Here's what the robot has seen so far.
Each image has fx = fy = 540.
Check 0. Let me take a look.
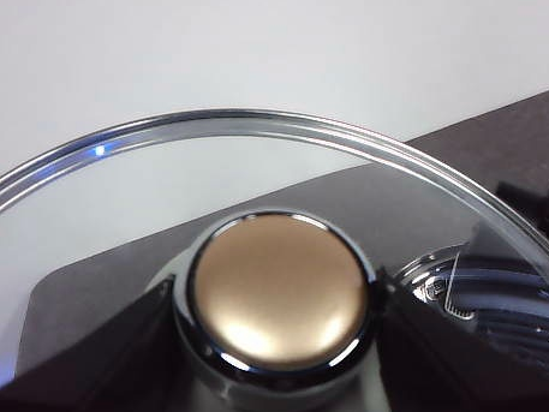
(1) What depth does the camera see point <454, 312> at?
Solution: 296 millimeters, roughly.
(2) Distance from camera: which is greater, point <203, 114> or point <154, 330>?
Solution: The farther one is point <203, 114>.
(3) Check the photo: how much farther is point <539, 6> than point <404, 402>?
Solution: By about 821 millimeters.
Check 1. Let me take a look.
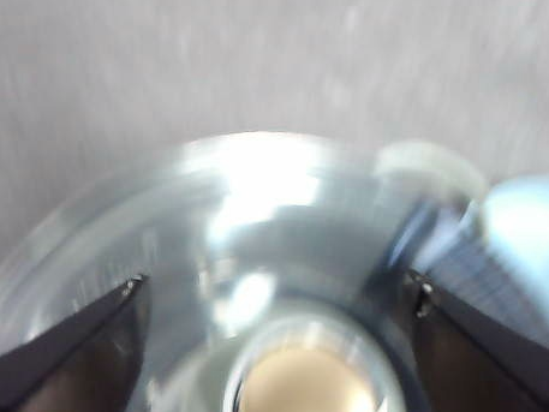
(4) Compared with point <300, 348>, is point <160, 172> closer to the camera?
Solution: nope
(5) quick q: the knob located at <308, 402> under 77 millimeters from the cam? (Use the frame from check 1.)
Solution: nope
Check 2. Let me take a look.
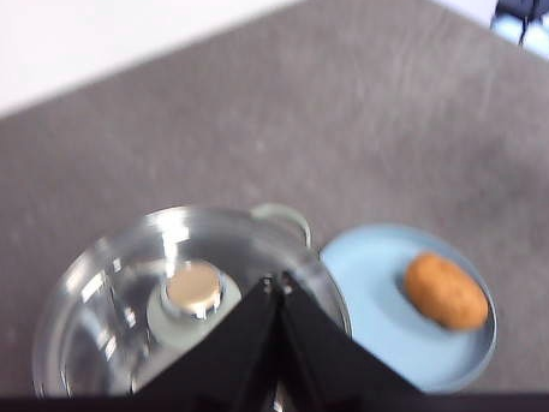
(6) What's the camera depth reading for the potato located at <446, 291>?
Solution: I'd say 574 millimeters.
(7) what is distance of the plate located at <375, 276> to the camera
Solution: 639 millimeters from the camera.
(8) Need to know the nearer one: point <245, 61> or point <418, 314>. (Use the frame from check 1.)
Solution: That's point <418, 314>.
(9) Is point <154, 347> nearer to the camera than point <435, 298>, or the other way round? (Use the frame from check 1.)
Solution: That would be point <435, 298>.
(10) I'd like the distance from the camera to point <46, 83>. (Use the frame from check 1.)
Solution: The camera is 435 millimeters from point <46, 83>.
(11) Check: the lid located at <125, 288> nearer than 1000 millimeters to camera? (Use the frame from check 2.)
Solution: yep
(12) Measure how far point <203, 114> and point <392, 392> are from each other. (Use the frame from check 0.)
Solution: Around 158 millimeters, point to point.
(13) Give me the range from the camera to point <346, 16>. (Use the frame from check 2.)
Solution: I'd estimate 1031 millimeters.
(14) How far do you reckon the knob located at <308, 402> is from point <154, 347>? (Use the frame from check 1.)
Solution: Straight line: 109 millimeters.
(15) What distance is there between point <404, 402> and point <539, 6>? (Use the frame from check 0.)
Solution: ~1003 millimeters
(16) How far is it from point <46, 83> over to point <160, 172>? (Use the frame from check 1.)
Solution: Roughly 244 millimeters in a straight line.
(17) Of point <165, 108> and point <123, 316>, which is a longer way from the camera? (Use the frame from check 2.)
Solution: Point <165, 108> is deeper.
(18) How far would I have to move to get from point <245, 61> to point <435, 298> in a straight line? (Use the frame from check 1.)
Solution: They're about 387 millimeters apart.
